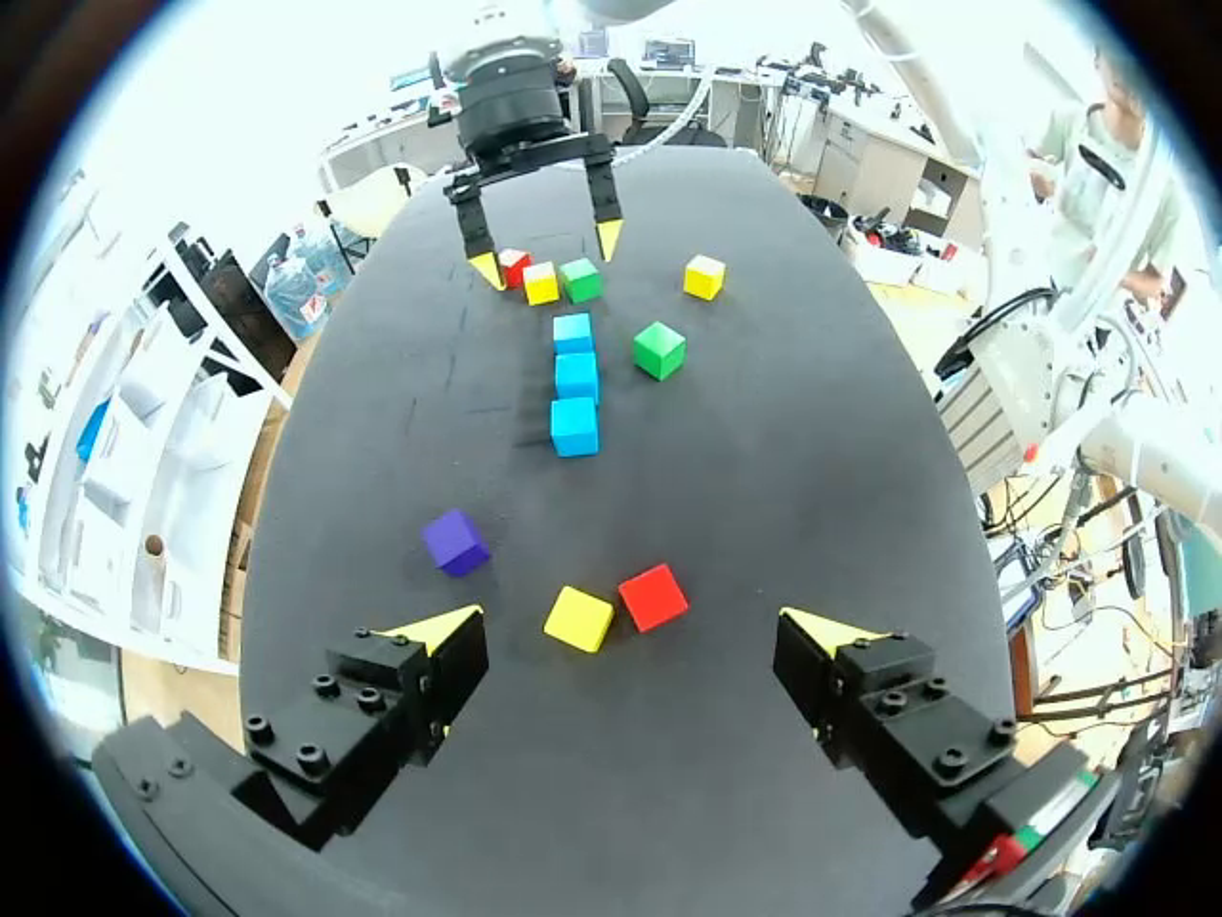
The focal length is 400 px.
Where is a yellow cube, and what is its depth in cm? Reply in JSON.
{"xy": [579, 619], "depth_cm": 21.2}
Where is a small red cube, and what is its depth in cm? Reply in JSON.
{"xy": [655, 600], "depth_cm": 21.7}
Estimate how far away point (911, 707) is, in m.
0.051
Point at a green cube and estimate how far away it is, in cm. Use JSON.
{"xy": [659, 348], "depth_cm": 30.1}
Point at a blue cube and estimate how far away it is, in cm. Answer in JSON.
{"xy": [575, 415], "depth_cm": 27.5}
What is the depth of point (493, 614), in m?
0.242
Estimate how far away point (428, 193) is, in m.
0.556
